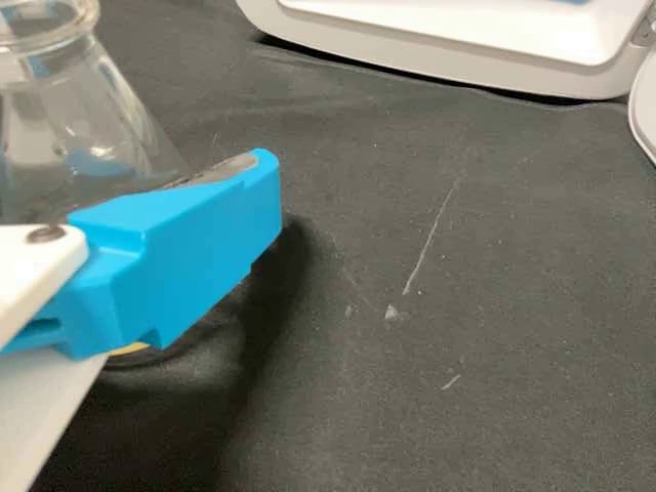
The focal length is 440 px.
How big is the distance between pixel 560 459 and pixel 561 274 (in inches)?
3.30

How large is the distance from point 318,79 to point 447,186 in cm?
12.6

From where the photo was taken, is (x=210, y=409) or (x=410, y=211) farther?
(x=410, y=211)

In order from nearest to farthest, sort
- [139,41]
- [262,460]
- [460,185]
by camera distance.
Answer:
1. [262,460]
2. [460,185]
3. [139,41]

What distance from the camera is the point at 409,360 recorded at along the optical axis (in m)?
0.160

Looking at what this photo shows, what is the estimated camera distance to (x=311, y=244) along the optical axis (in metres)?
0.194

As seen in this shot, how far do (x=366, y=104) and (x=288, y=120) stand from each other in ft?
0.181

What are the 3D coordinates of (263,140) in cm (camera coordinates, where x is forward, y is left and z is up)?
(24.7, 3.6, 5.7)

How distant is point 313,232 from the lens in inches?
7.87

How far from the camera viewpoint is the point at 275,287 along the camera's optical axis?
0.178m

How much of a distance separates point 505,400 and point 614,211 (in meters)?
0.138

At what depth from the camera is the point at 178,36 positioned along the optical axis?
12.98 inches

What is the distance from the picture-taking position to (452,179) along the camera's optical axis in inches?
9.44

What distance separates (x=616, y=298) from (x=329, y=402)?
0.132 metres

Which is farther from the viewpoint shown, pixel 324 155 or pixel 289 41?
pixel 289 41

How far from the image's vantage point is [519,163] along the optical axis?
25.7cm

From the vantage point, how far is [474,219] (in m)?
0.217

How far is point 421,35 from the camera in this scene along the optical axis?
0.949 feet

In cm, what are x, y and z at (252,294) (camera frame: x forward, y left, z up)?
(17.5, 3.0, -2.0)

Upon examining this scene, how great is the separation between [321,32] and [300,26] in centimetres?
1.5

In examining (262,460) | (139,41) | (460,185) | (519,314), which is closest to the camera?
(262,460)

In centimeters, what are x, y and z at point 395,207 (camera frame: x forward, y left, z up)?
(21.8, -3.3, 1.8)

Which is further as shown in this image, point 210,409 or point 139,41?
point 139,41
